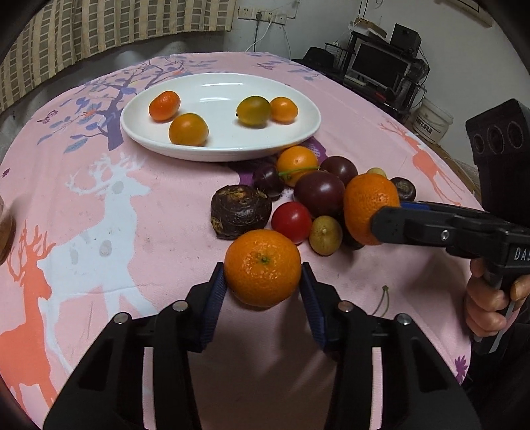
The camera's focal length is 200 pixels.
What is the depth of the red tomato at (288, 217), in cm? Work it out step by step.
Real size ≈ 2.8 cm
Endpoints: (276, 209), (310, 231)
Apparent size = √((310 − 276)² + (231 − 209)²) = 40 px
Distance from the camera = focal length × real size / apparent size = 200 × 2.8 / 40 = 14.0 cm
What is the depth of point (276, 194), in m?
0.159
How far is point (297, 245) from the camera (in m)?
0.144
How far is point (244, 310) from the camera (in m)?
0.116
